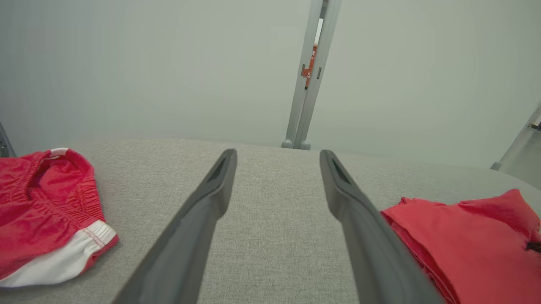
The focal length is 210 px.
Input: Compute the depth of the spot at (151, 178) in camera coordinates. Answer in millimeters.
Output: ~285 mm
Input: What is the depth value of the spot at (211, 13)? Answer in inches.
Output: ~21.7 in
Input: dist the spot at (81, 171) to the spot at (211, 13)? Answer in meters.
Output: ~0.497 m
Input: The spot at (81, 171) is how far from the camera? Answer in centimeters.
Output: ~26.1 cm
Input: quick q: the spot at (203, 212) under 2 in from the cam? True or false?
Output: False
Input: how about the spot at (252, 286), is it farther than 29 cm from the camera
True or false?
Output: False
